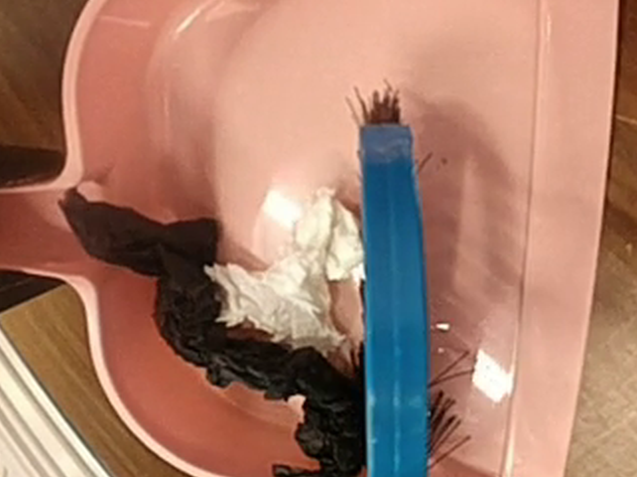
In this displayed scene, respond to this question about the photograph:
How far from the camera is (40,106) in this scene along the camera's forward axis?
0.250 m

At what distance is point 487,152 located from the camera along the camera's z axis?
0.148m

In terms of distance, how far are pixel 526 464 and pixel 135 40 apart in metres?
0.149

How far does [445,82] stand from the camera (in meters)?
0.148

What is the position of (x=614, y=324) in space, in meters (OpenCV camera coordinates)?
(0.066, 0.019, 0.140)

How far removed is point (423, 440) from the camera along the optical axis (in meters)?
0.081

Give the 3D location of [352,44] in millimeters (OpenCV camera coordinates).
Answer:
(8, -46, 158)

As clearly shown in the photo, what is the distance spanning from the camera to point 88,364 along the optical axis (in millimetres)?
274

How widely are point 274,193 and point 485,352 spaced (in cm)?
6.8

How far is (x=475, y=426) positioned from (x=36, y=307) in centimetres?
21.0

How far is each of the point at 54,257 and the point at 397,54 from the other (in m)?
0.101

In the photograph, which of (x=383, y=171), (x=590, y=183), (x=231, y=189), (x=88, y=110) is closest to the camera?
(x=383, y=171)

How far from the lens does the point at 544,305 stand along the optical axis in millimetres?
149

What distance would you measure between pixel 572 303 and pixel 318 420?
7.0 centimetres

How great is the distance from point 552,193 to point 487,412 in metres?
0.059

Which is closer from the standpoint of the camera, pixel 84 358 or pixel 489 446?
pixel 489 446

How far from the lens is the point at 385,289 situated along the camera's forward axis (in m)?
0.085

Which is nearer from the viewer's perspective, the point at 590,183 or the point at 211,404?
the point at 590,183

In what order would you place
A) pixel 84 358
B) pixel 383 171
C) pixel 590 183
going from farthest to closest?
pixel 84 358, pixel 590 183, pixel 383 171

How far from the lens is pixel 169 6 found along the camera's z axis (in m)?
0.168

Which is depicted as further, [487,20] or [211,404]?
[211,404]

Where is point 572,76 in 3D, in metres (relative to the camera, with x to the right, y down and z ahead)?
(0.053, -0.034, 0.132)

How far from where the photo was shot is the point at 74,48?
15.2 cm
